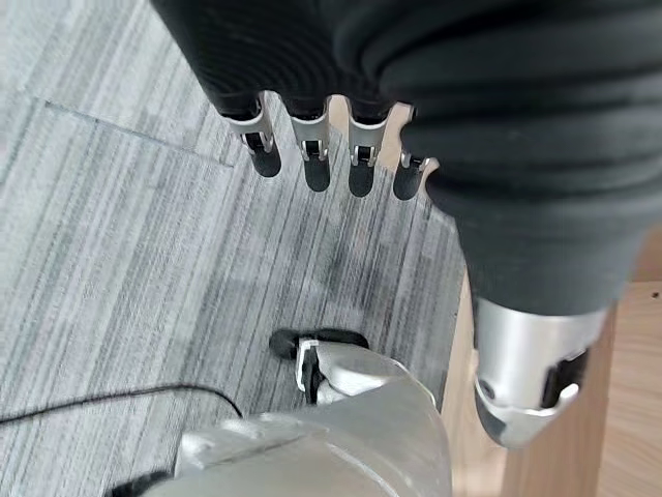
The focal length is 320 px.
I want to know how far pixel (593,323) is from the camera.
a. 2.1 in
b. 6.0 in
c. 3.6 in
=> a.
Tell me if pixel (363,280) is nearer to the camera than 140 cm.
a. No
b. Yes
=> b.
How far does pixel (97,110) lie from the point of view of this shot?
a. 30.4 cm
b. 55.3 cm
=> b.
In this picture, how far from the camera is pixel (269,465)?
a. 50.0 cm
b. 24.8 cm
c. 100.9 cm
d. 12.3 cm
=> d.
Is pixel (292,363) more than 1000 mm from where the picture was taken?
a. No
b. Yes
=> a.
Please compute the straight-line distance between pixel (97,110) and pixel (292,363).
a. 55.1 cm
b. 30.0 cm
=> a.
